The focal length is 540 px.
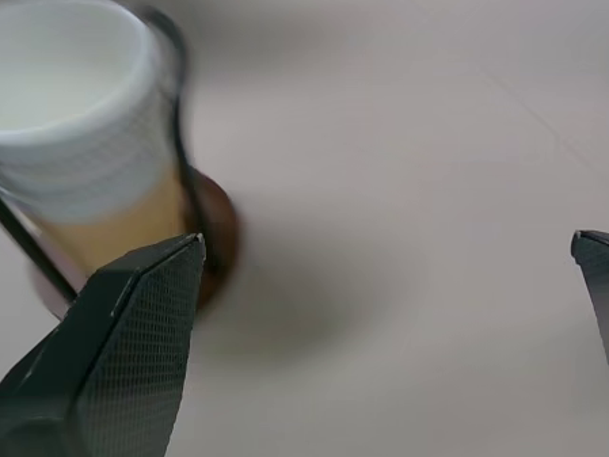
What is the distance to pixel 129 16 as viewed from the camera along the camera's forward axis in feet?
0.549

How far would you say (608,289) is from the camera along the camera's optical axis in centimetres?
8.7

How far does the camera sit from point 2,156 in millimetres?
156

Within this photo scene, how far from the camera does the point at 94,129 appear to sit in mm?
158

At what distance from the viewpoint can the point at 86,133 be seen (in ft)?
0.516

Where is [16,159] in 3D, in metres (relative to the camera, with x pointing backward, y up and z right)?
(-0.157, 0.020, -0.082)

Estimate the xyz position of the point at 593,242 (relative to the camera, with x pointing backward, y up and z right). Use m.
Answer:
(-0.092, -0.002, 0.051)

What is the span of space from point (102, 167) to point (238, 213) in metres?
0.128

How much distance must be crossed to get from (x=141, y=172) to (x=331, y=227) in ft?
0.419

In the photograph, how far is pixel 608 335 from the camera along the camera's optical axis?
0.086m

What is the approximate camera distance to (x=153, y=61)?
0.168 m

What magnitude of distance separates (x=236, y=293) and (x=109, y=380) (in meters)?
0.208

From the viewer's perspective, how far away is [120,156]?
0.575ft

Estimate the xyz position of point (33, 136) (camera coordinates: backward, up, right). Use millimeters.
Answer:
(-151, 26, -75)

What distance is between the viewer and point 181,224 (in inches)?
9.68
